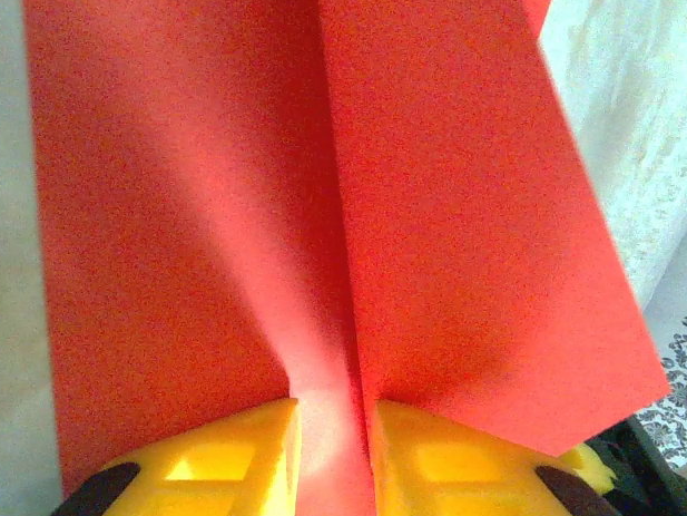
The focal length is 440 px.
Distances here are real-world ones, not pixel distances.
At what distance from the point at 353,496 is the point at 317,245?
7.9 centimetres

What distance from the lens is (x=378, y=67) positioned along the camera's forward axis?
0.223 feet

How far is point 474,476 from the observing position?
0.07 metres

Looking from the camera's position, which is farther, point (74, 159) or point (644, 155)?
point (644, 155)

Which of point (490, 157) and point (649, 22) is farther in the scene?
point (649, 22)

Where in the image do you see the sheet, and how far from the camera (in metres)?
(207,212), 0.060 metres

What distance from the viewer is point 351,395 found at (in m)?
0.10

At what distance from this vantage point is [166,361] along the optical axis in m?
0.07

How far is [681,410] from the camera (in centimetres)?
55.2

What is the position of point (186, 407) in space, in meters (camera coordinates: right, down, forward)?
(-0.026, 0.024, 0.071)

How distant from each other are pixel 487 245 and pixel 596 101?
0.11 m

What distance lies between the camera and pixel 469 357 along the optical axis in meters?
0.09

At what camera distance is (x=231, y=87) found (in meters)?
0.06

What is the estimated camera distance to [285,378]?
8.5cm

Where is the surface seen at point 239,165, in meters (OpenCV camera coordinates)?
(-0.014, -0.013, 0.061)

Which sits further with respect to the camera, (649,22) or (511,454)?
(649,22)

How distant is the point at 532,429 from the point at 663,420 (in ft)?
2.03

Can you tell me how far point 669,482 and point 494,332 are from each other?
10.2 cm
